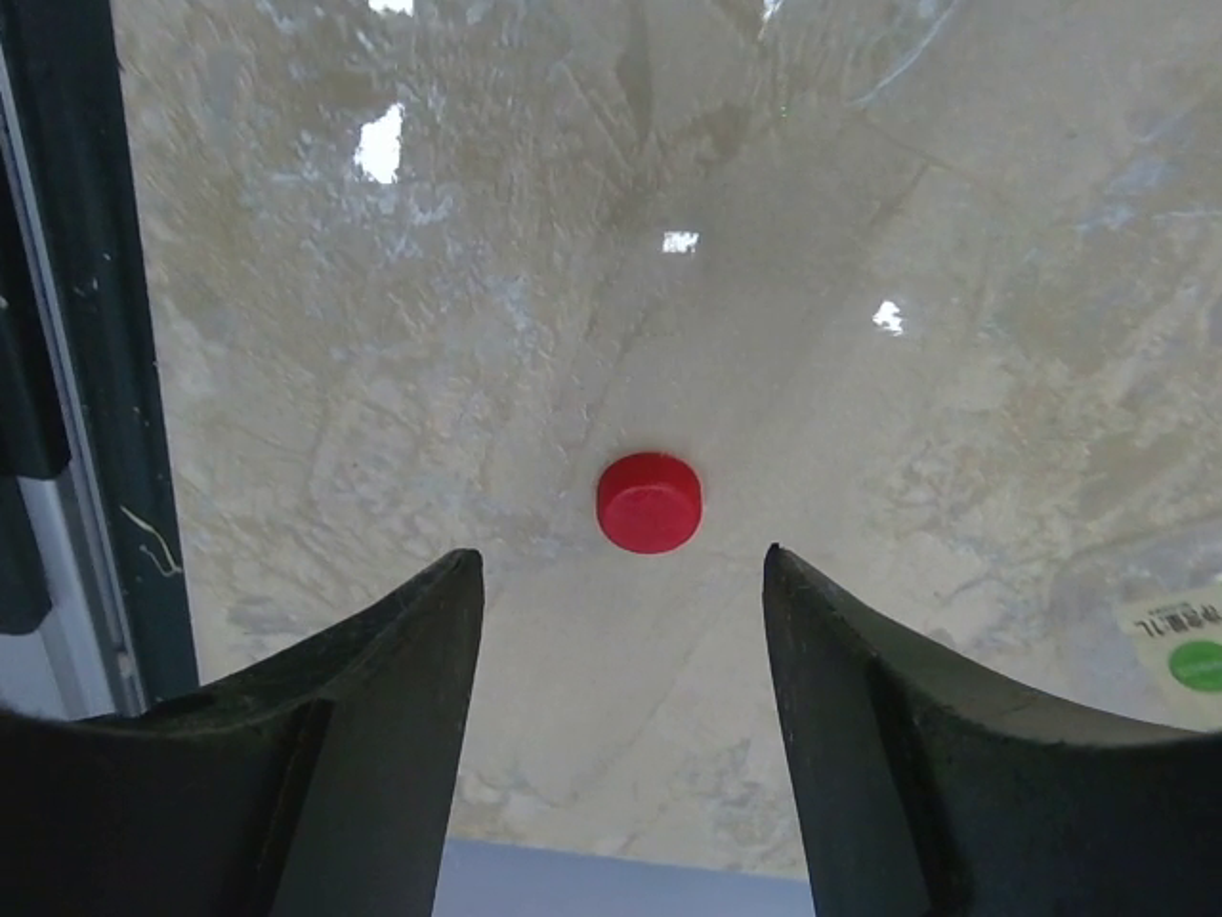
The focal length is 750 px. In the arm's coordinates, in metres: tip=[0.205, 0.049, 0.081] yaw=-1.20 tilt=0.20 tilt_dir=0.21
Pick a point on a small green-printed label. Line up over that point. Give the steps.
Small green-printed label: pixel (1194, 663)
Where the gripper would land: (612, 367)
Offset right in the image: about 0.161 m
Offset up in the image: about -0.065 m
Image right, in the arm's axes = (cos(yaw), sin(yaw)) = (cos(-1.20), sin(-1.20)) = (0.362, -0.932)
Image up, in the arm's axes = (-sin(yaw), cos(yaw)) = (0.932, 0.362)
Move = offset right * image right + offset up * image up = 0.161 * (0.362, -0.932) + (-0.065) * (0.932, 0.362) = (-0.002, -0.174) m
Goal = tip + move = (0.205, 0.049) + (-0.002, -0.174) = (0.203, -0.125) m
Distance to move = sqrt((-0.002)^2 + (-0.174)^2) = 0.174 m
Lined up to begin with (within 0.02 m)? 0.174 >= 0.02, so no
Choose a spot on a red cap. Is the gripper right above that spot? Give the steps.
Red cap: pixel (652, 507)
Where the gripper would land: (612, 367)
Offset right in the image: about 0.011 m
Offset up in the image: about -0.040 m
Image right, in the arm's axes = (cos(yaw), sin(yaw)) = (cos(-1.20), sin(-1.20)) = (0.362, -0.932)
Image up, in the arm's axes = (-sin(yaw), cos(yaw)) = (0.932, 0.362)
Move = offset right * image right + offset up * image up = 0.011 * (0.362, -0.932) + (-0.040) * (0.932, 0.362) = (-0.033, -0.025) m
Goal = tip + move = (0.205, 0.049) + (-0.033, -0.025) = (0.172, 0.024) m
Distance to move = sqrt((-0.033)^2 + (-0.025)^2) = 0.041 m
Lined up (within 0.02 m)? 0.041 >= 0.02, so no
